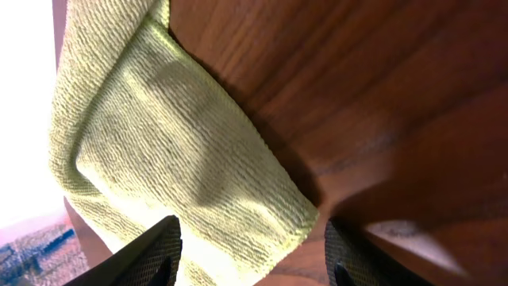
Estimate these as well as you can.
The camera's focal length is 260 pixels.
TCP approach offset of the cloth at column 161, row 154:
37 millimeters
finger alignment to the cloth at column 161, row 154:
left by 43 millimeters, up by 15 millimeters
